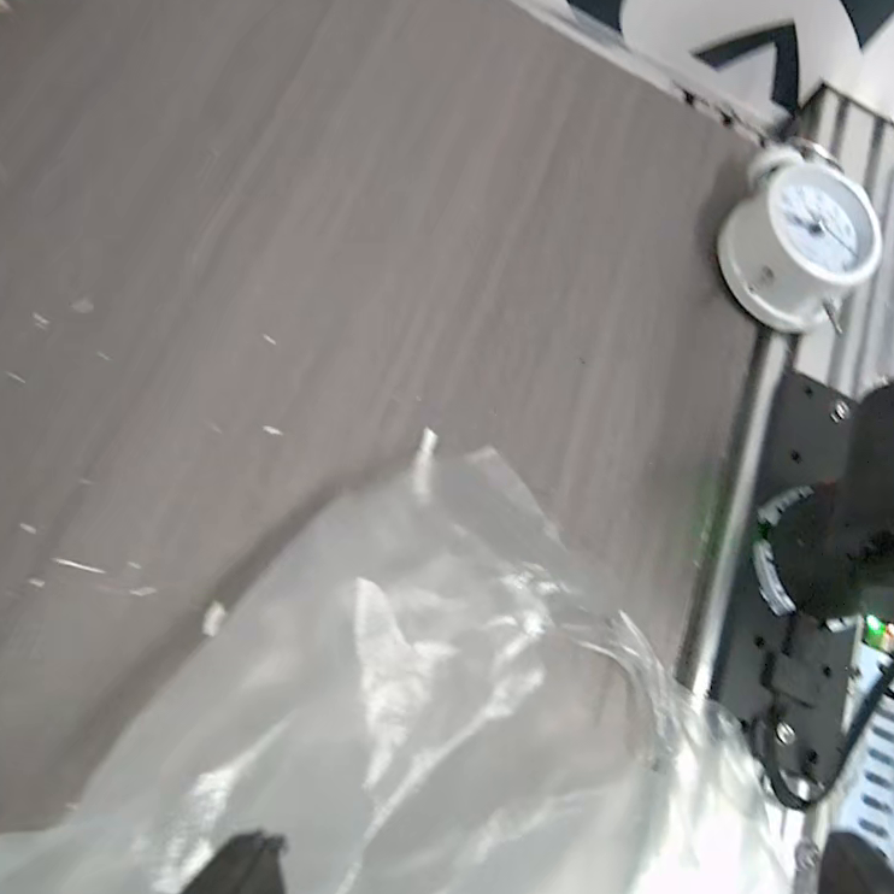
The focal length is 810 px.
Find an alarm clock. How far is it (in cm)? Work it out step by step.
Pixel: (800, 242)
Opposite edges: (735, 296), (849, 178)
Size in the image = √((849 − 735)² + (296 − 178)²) = 164 px
Actual size ≈ 9.4 cm
Distance = focal length × actual size ÷ size in the image = 810 × 9.4 ÷ 164 = 46.4 cm
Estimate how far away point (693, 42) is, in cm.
56.8
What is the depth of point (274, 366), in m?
0.388
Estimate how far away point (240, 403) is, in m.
0.378
